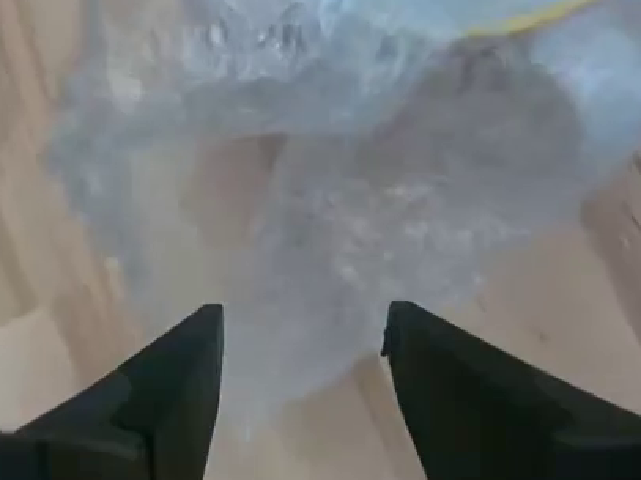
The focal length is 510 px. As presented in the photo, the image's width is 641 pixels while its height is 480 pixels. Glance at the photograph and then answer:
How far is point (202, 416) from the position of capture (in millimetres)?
81

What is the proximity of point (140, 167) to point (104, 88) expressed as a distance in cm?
3.5

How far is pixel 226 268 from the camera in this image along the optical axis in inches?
7.41

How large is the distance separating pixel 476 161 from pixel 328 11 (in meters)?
0.08

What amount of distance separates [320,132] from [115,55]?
0.09 m

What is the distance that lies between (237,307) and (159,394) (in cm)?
12.4

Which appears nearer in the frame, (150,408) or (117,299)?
(150,408)

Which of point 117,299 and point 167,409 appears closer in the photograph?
point 167,409

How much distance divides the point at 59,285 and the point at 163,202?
51 mm

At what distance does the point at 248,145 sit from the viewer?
0.631 feet

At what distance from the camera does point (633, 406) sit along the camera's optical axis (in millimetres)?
194

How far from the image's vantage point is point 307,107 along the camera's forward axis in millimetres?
193

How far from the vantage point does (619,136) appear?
20.5 centimetres

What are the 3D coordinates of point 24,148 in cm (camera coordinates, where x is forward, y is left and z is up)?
(18.9, 11.7, 3.6)

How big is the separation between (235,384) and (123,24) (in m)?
0.15

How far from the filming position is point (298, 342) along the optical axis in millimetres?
188

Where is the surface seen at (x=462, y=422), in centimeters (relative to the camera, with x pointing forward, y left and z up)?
(7.9, -2.0, -2.7)

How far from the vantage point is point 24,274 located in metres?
0.18

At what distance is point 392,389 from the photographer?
0.19 m

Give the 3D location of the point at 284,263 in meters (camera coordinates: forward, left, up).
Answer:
(0.189, 0.014, -0.009)

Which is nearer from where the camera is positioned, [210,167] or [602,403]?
[602,403]
